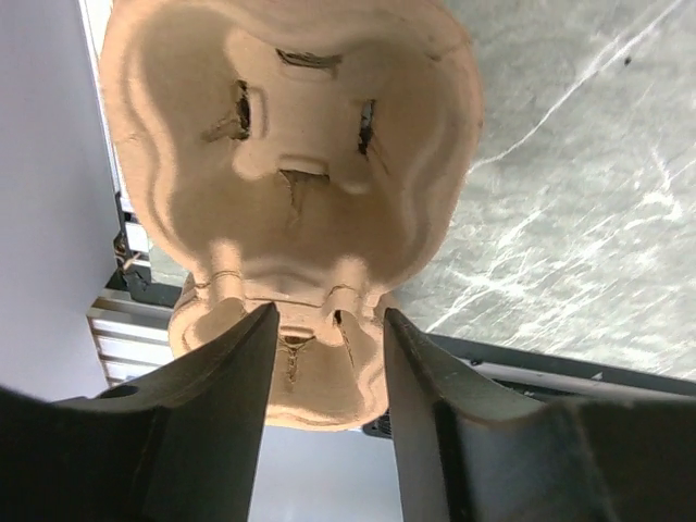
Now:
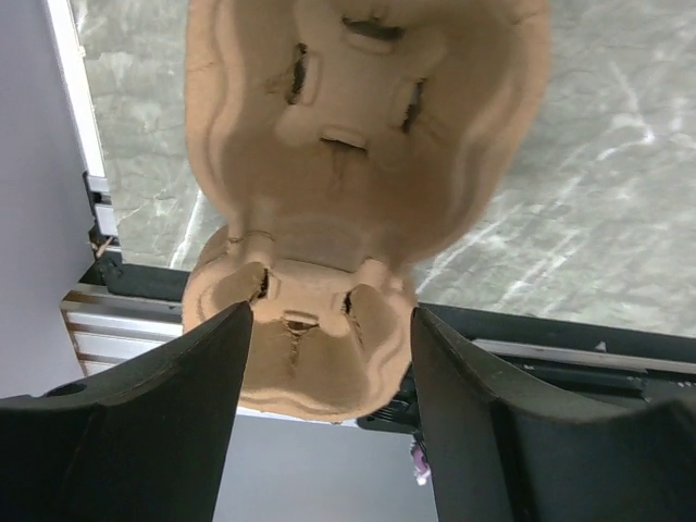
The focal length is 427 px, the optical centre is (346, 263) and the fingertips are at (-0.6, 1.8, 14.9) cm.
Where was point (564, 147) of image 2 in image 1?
[594, 215]
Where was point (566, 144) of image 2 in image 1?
[595, 213]
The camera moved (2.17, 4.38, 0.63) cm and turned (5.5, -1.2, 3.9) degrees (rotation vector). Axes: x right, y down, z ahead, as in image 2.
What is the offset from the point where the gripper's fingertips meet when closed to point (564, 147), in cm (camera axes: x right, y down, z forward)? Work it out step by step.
In image 1: (594, 215)
Lens distortion: small
Corrected for the turn = (594, 215) rotated by (-5.5, 1.2, -3.9) degrees = (602, 239)
Shift in y = 239 - 147 = 92 px
Pixels from centre = 239 - 263 = -24 px
Depth = (focal length * move down - pixels from centre * move ahead) / shift = (427 * 4.38 - (-24) * 0.63) / 92 = (1870.26 - (-15.12)) / 92 = 1885.38 / 92 = 20.5 cm
Right of the camera = (x - centre x) * depth / focal length = (564 - 346) * 20.5 / 427 = 10.5 cm
Down from the camera = (y - centre y) * depth / focal length = (147 - 263) * 20.5 / 427 = -5.6 cm
From the fingertips = (right, down, depth) - fingertips = (10.5, -5.6, 20.5) - (-0.6, 1.8, 14.9) = (11.1, -7.4, 5.6) cm
Would the fingertips close on that exact spot? no
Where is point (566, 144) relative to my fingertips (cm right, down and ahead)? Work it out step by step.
In image 1: (595, 213)
Lens distortion: small
Corrected for the turn = (595, 213) rotated by (-5.5, 1.2, -3.9) degrees = (602, 237)
Shift in y = 237 - 144 = 93 px
Pixels from centre = 237 - 263 = -26 px
Depth = (focal length * move down - pixels from centre * move ahead) / shift = (427 * 4.38 - (-26) * 0.63) / 93 = (1870.26 - (-16.38)) / 93 = 1886.64 / 93 = 20.3 cm
Right of the camera ~ 10.6 cm
Down from the camera ~ -5.8 cm
From the fingertips = (right, down, depth) - fingertips = (10.6, -5.8, 20.3) - (-0.6, 1.8, 14.9) = (11.2, -7.6, 5.4) cm
Would the fingertips close on that exact spot? no
